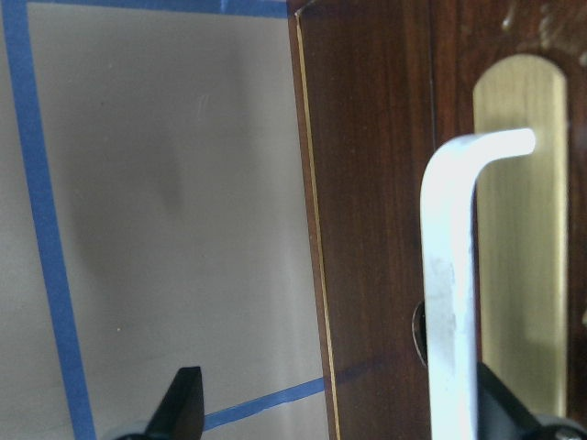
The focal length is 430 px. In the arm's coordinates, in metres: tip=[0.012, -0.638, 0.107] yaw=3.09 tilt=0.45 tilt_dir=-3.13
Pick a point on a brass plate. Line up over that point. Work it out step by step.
Brass plate: pixel (519, 230)
Where the gripper would land: (239, 303)
Error right in the picture ≈ 0.039 m
Error up in the picture ≈ 0.056 m
Picture right, in the arm's axes = (cos(yaw), sin(yaw)) = (cos(3.09), sin(3.09)) = (-0.999, 0.052)
Picture up, in the arm's axes = (-sin(yaw), cos(yaw)) = (-0.052, -0.999)
Move = error right * picture right + error up * picture up = 0.039 * (-0.999, 0.052) + 0.056 * (-0.052, -0.999) = (-0.042, -0.054) m
Goal = tip + move = (0.012, -0.638) + (-0.042, -0.054) = (-0.030, -0.692) m
Distance to move = sqrt((-0.042)^2 + (-0.054)^2) = 0.068 m
Lined up before moving (within 0.02 m)? 0.068 >= 0.02, so no
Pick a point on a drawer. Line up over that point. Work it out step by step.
Drawer: pixel (367, 230)
Where the gripper would land: (239, 303)
Error right in the picture ≈ 0.047 m
Error up in the picture ≈ 0.048 m
Picture right, in the arm's axes = (cos(yaw), sin(yaw)) = (cos(3.09), sin(3.09)) = (-0.999, 0.052)
Picture up, in the arm's axes = (-sin(yaw), cos(yaw)) = (-0.052, -0.999)
Move = error right * picture right + error up * picture up = 0.047 * (-0.999, 0.052) + 0.048 * (-0.052, -0.999) = (-0.049, -0.046) m
Goal = tip + move = (0.012, -0.638) + (-0.049, -0.046) = (-0.037, -0.684) m
Distance to move = sqrt((-0.049)^2 + (-0.046)^2) = 0.067 m
Lined up before moving (within 0.02 m)? 0.067 >= 0.02, so no
